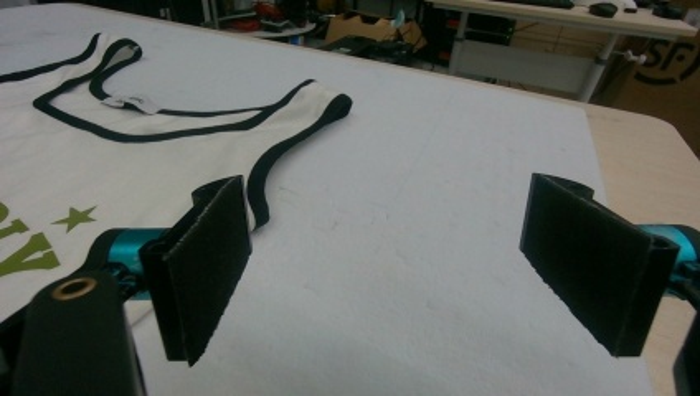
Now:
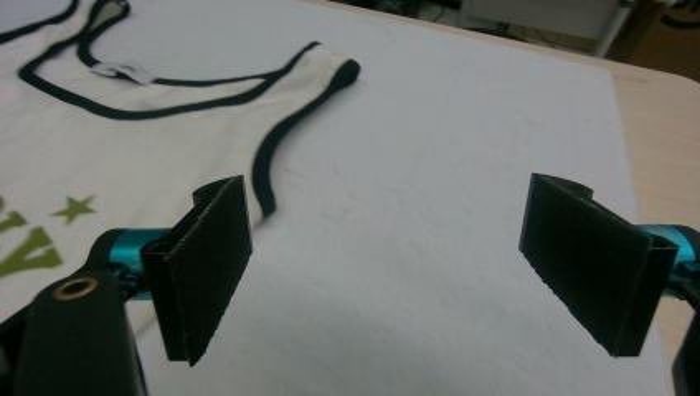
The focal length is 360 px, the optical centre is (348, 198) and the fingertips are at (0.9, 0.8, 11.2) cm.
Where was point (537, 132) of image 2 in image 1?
[517, 158]
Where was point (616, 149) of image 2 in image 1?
[593, 175]
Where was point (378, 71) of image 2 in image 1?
[369, 107]
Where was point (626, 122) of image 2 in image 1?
[600, 152]
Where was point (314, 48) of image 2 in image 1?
[309, 84]
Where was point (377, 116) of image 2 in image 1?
[367, 143]
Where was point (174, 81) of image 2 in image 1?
[178, 112]
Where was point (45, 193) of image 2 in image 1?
[48, 204]
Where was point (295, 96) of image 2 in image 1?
[290, 124]
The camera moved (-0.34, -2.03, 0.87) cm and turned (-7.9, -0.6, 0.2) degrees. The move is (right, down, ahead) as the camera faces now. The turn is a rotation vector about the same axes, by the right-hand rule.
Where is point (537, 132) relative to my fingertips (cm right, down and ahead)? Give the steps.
Match in image 1: (517, 158)
Lens distortion: small
Without the rotation = (517, 158) rotated by (7.9, 0.6, -0.2) degrees = (526, 106)
Parallax in y = 106 - 132 = -26 px
Pixels from centre = 106 - 198 = -92 px
Depth = (focal length * move down - pixels from centre * move ahead) / parallax = (360 * (-2.03) - (-92) * 0.87) / (-26) = (-730.8 - (-80.04)) / (-26) = -650.76 / (-26) = 25.0 cm
Right of the camera = (x - centre x) * depth / focal length = (537 - 348) * 25.0 / 360 = 13.1 cm
Down from the camera = (y - centre y) * depth / focal length = (132 - 198) * 25.0 / 360 = -4.6 cm
Offset = (right, down, depth) - fingertips = (13.1, -4.6, 25.0) - (0.9, 0.8, 11.2) = (12.2, -5.4, 13.8) cm
Would closing now pinch that exact spot? no
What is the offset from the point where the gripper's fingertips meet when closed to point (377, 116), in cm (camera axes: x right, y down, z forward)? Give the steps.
Match in image 1: (367, 143)
Lens distortion: small
Without the rotation = (367, 143) rotated by (7.9, 0.6, -0.2) degrees = (371, 91)
Parallax in y = 91 - 116 = -25 px
Pixels from centre = 91 - 198 = -107 px
Depth = (focal length * move down - pixels from centre * move ahead) / parallax = (360 * (-2.03) - (-107) * 0.87) / (-25) = (-730.8 - (-93.09)) / (-25) = -637.71 / (-25) = 25.5 cm
Right of the camera = (x - centre x) * depth / focal length = (377 - 348) * 25.5 / 360 = 2.1 cm
Down from the camera = (y - centre y) * depth / focal length = (116 - 198) * 25.5 / 360 = -5.8 cm
Offset = (right, down, depth) - fingertips = (2.1, -5.8, 25.5) - (0.9, 0.8, 11.2) = (1.2, -6.6, 14.3) cm
Would closing now pinch that exact spot? no
